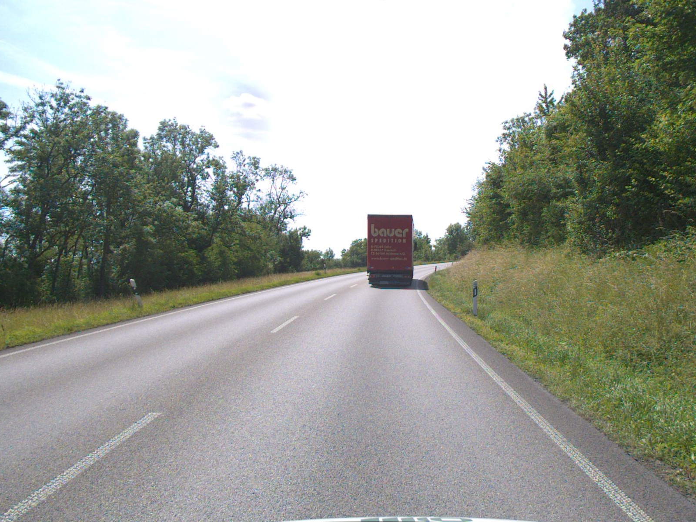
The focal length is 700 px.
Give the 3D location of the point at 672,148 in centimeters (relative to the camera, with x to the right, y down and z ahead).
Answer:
(749, -248, 1589)

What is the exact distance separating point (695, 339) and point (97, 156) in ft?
151

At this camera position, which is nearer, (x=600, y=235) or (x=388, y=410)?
(x=388, y=410)

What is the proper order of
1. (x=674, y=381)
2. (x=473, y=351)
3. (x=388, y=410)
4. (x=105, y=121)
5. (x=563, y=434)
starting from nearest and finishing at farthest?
(x=563, y=434) < (x=388, y=410) < (x=674, y=381) < (x=473, y=351) < (x=105, y=121)

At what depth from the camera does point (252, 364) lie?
10499 mm

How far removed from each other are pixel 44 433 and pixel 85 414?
78 centimetres

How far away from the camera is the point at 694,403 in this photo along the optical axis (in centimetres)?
699

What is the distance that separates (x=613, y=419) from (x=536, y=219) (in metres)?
26.0

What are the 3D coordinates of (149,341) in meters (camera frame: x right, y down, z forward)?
(-3.77, 1.46, 13.58)

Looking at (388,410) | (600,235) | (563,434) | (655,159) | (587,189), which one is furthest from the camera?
(587,189)

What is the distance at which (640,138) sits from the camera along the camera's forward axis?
17.6 m

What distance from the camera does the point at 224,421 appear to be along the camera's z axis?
6.73 m

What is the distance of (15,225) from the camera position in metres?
45.9

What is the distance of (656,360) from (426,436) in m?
5.25

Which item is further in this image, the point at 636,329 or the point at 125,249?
the point at 125,249

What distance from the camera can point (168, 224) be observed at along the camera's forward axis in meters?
68.3

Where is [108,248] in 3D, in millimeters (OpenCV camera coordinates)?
(-20375, -1049, 60731)

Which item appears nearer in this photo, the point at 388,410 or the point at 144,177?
the point at 388,410

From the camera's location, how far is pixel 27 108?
5019cm

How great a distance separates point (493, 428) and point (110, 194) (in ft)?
190

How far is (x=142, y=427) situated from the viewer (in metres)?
6.49

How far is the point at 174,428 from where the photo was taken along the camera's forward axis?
648 centimetres

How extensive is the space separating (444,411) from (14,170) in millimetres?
54353
